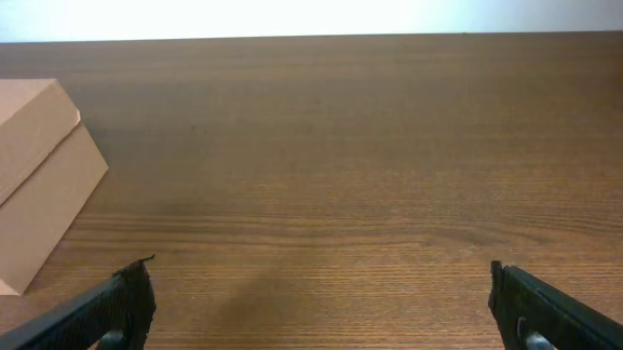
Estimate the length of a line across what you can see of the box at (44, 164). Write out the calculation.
Real span: about 13.9 cm
Edge pixels: (44, 80), (44, 259)
Span in pixels = 259 - 80 = 179 px
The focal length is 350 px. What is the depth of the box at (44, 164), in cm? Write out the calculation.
Distance from the camera = focal length * real span / span in pixels = 350 * 13.9 / 179 = 27.2 cm
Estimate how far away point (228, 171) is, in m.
0.343
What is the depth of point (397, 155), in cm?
35.9
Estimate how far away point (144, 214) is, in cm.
30.3
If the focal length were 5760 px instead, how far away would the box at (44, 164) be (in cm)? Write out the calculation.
Distance from the camera = focal length * real span / span in pixels = 5760 * 13.9 / 179 = 447.3 cm
